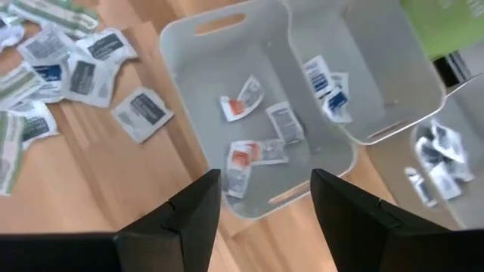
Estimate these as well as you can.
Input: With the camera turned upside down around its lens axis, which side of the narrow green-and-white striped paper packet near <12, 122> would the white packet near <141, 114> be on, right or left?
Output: left
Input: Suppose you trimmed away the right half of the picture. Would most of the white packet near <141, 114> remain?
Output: yes
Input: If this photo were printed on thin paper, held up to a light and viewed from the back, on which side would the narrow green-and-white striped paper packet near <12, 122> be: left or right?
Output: right
